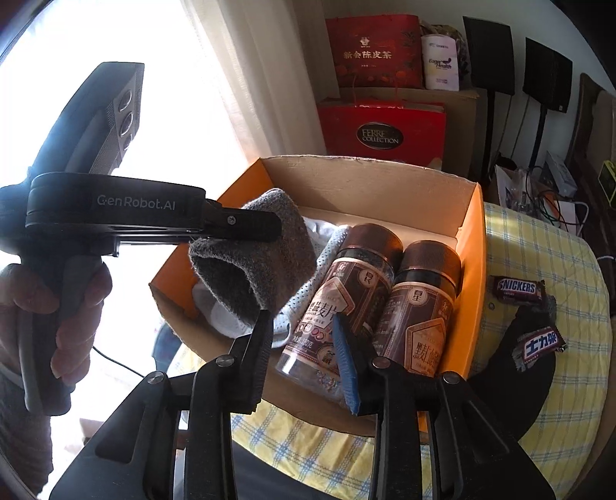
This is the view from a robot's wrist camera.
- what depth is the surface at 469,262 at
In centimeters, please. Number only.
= 17.1
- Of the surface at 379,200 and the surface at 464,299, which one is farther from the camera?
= surface at 379,200
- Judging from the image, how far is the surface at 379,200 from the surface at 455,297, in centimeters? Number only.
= 16.0
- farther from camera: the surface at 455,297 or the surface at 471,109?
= surface at 471,109
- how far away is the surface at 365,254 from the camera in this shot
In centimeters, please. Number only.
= 20.7
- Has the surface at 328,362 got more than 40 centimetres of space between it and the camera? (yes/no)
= no
